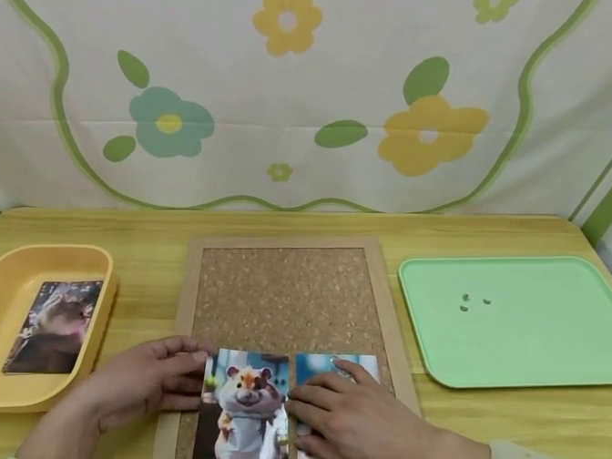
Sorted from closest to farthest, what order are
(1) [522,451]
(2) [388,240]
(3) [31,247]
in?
(1) [522,451] < (3) [31,247] < (2) [388,240]

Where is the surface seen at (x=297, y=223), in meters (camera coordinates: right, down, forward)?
(-0.015, -0.010, 0.711)

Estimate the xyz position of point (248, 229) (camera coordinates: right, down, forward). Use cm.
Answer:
(-9.6, -0.1, 69.5)

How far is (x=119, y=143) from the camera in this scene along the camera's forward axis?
63.0cm

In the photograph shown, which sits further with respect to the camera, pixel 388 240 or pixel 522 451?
pixel 388 240

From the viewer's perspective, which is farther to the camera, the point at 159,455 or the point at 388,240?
the point at 388,240

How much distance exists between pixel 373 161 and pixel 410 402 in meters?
0.39

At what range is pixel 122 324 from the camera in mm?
555

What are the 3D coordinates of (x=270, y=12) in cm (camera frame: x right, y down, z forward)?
(-4.2, -27.6, 49.8)

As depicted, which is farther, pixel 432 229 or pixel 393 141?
pixel 432 229

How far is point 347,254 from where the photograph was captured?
66.5 centimetres

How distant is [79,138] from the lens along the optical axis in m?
0.62

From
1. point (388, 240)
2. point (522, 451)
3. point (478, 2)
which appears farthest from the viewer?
point (388, 240)

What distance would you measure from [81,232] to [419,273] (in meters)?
0.55

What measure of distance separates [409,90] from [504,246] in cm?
32.9

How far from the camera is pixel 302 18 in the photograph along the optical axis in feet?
1.67

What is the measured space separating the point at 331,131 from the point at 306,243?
0.19 metres

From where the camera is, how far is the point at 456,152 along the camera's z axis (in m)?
0.67

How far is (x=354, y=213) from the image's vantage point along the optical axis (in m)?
0.75

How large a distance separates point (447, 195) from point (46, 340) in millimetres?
652

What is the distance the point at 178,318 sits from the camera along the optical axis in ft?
1.83

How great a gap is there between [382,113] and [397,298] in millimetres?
293

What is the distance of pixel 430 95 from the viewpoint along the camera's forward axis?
601mm
